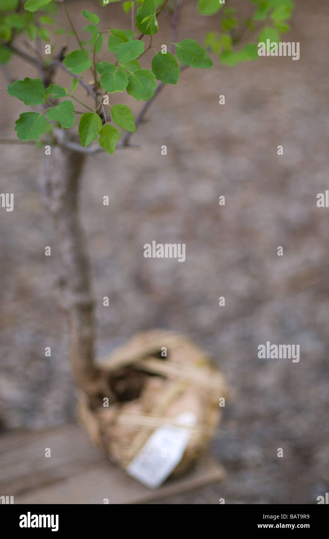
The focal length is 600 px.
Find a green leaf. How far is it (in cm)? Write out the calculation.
Location: (28, 90)
Opposite edges: (8, 86), (44, 94)
Size in the image = sqrt((44 - 8)^2 + (94 - 86)^2) = 37 px
True size ≈ 3.6 cm
Distance from the camera = focal length * true size / size in the image = 600 * 3.6 / 37 = 58.4 cm
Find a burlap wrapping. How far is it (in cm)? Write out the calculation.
Location: (156, 396)
Opposite edges: (91, 437), (211, 360)
Size in the image = sqrt((211 - 91)^2 + (437 - 360)^2) = 143 px
True size ≈ 21.4 cm
Distance from the camera = focal length * true size / size in the image = 600 * 21.4 / 143 = 89.8 cm
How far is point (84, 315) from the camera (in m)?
0.888
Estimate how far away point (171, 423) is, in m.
0.860
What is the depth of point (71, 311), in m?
0.883
